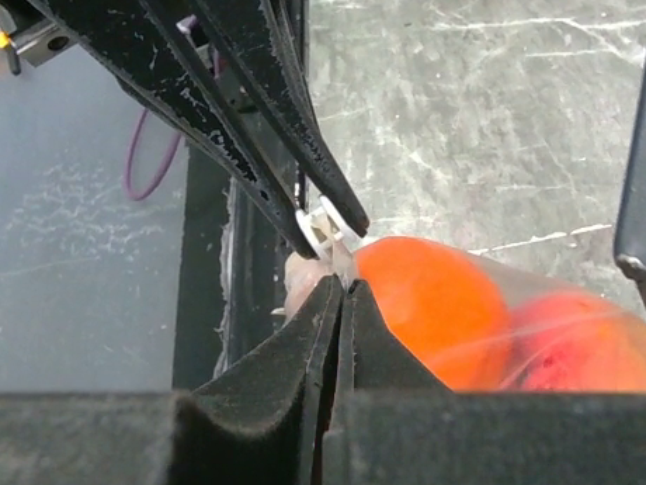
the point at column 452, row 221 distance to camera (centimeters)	42.2
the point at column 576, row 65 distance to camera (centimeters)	40.8
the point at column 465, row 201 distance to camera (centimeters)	42.1
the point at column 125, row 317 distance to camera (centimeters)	55.3
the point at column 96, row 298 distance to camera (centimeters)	58.1
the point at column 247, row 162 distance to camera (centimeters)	14.0
